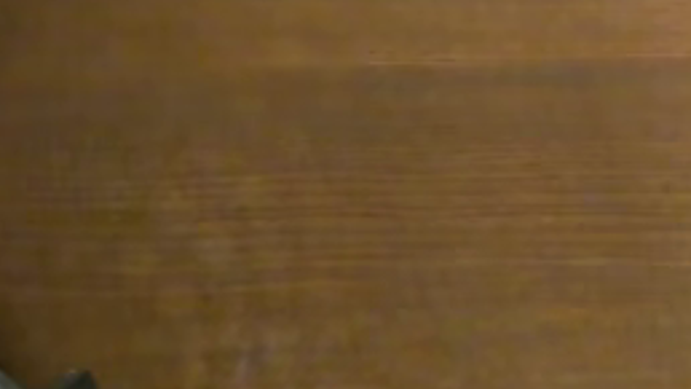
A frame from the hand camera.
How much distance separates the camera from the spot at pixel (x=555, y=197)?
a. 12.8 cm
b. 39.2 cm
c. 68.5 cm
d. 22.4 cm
b.

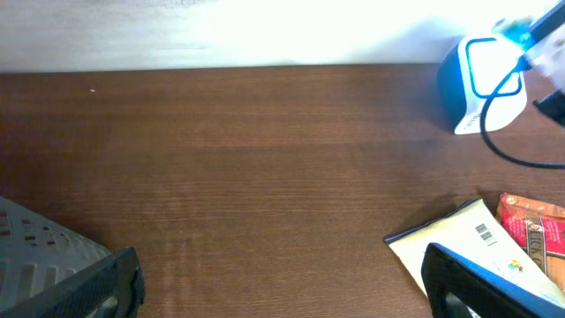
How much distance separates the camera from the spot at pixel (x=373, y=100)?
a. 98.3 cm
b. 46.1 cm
b.

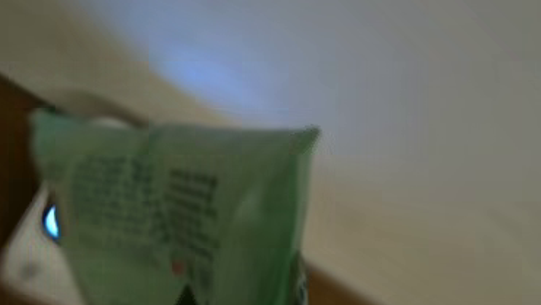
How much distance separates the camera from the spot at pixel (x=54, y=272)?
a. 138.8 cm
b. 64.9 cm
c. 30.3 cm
c.

